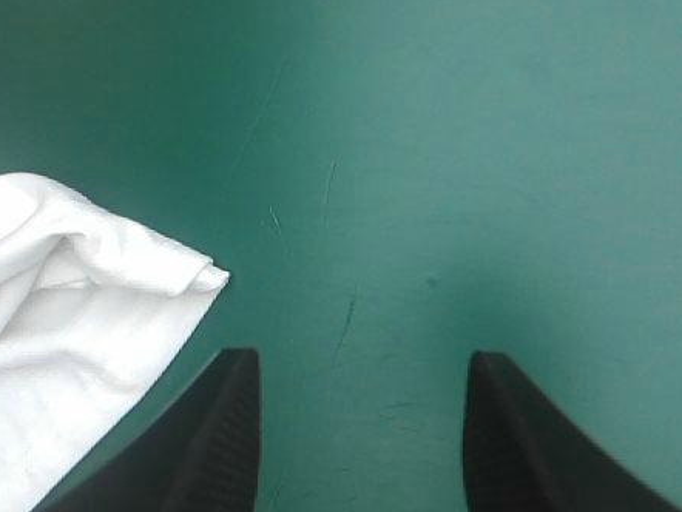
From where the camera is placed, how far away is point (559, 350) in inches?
12.65

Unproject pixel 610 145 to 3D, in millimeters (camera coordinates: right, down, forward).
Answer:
(114, -47, 320)

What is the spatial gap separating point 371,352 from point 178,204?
0.369 feet

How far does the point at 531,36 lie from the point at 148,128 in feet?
0.594

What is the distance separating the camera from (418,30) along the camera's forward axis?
338mm

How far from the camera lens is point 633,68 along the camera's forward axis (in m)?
0.319

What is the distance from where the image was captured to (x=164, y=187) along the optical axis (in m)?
0.357

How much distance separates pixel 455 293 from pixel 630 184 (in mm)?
86

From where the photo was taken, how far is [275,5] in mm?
351

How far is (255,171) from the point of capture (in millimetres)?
349

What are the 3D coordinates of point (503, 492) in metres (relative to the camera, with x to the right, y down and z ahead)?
(0.020, 0.030, 0.098)

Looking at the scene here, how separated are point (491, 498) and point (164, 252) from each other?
0.256 metres

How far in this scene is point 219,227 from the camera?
1.153ft

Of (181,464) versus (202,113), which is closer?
(181,464)

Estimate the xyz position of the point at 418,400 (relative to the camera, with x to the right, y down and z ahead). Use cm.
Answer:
(3.3, 6.2, 33.2)

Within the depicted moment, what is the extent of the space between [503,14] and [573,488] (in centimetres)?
28.5

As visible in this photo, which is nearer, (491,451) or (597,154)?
(491,451)

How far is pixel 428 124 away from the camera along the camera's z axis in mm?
335

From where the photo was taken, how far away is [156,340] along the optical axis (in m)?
0.350

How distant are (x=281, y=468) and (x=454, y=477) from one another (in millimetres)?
75
